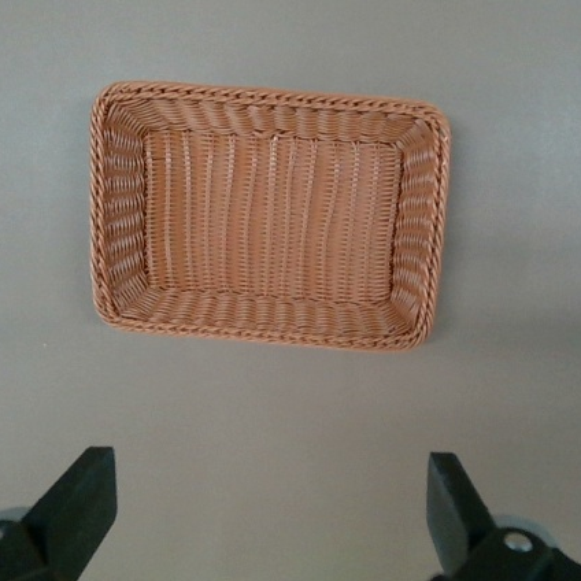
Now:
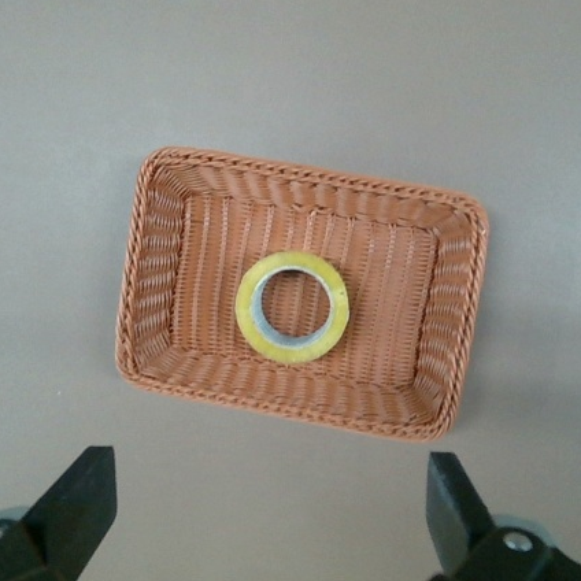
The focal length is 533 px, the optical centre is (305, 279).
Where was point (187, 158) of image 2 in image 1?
[138, 92]
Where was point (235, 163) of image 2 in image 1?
[188, 93]
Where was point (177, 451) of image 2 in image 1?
[168, 387]
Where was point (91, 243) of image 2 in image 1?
[53, 191]
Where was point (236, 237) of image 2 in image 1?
[200, 171]
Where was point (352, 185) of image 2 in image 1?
[310, 104]
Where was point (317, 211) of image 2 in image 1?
[278, 136]
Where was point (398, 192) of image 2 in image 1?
[357, 106]
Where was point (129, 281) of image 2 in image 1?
[97, 225]
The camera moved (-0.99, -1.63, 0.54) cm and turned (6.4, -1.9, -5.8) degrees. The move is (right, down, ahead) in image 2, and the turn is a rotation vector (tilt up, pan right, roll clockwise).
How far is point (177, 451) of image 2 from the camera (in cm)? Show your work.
In image 1: (168, 387)
Lens distortion: small
With the camera's turn undone = (168, 387) rotated by (-6.4, 1.9, 5.8) degrees = (170, 435)
Shift in y = 435 - 451 = -16 px
Pixels from centre = 435 - 279 = 156 px
Depth = (focal length * move down - pixels from centre * move ahead) / shift = (533 * (-1.63) - 156 * 0.54) / (-16) = (-868.79 - 84.24) / (-16) = -953.03 / (-16) = 59.6 cm
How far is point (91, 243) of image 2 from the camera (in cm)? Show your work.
In image 1: (53, 191)
Lens distortion: small
With the camera's turn undone = (53, 191) rotated by (-6.4, 1.9, 5.8) degrees = (85, 229)
Shift in y = 229 - 243 = -14 px
Pixels from centre = 229 - 279 = -50 px
Depth = (focal length * move down - pixels from centre * move ahead) / shift = (533 * (-1.63) - (-50) * 0.54) / (-14) = (-868.79 - (-27)) / (-14) = -841.79 / (-14) = 60.1 cm
